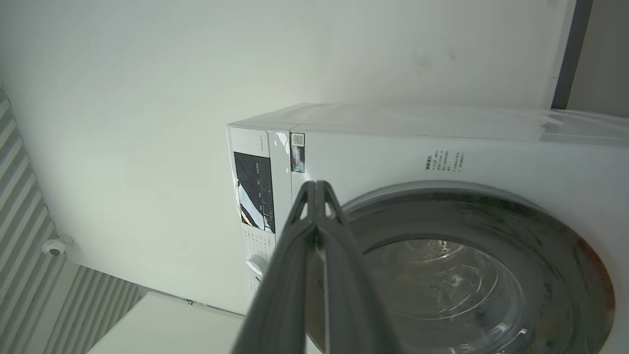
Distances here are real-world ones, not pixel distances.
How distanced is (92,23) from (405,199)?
1549 mm

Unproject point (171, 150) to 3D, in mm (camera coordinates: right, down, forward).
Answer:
(-698, -130, 1218)

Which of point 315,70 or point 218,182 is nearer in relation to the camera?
point 315,70

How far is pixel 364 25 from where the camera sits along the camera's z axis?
0.812 meters

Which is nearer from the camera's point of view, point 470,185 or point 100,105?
point 470,185

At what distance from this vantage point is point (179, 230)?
137.8 cm

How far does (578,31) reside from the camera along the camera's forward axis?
66.1 centimetres

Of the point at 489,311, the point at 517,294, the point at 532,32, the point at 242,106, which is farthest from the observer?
the point at 242,106

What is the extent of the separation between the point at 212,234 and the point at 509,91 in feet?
4.725

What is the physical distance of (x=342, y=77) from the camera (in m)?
0.891

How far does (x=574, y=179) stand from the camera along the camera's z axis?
30.5 centimetres

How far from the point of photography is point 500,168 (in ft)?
1.062

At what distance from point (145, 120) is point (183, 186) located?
1.203 feet

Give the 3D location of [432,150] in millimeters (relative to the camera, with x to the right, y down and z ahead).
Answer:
(167, -35, 339)

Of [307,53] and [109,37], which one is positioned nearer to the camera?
[307,53]

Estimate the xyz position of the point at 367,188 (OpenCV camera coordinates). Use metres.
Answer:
(0.088, 0.019, 0.384)

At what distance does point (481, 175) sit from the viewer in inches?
13.14

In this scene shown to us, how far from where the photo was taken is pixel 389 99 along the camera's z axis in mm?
876

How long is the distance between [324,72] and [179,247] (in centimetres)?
123.9

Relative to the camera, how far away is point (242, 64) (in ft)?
3.197

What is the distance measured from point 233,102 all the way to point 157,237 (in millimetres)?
907

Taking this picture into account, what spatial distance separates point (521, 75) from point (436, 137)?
2.289 feet

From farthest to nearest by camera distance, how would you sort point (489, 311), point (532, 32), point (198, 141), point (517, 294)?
point (198, 141), point (532, 32), point (489, 311), point (517, 294)
